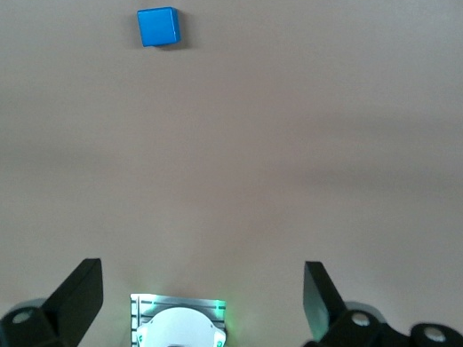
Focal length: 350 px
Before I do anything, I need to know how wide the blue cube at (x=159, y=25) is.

2.1 inches

